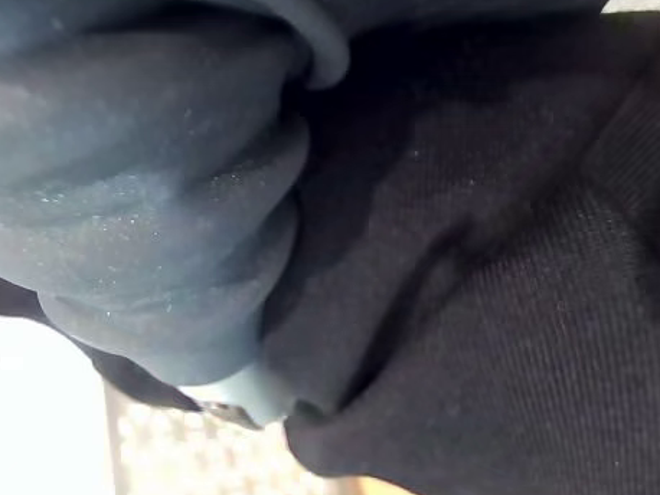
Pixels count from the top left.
The spot at <133, 156> appears at a camera distance of 5.1 centimeters.
The spot at <98, 121> appears at a camera distance of 4.7 centimeters.
The spot at <137, 318> appears at a camera distance of 6.6 centimeters.
The spot at <582, 255> appears at a camera distance of 6.2 centimeters.
The spot at <428, 426> appears at a camera distance of 7.3 centimeters.
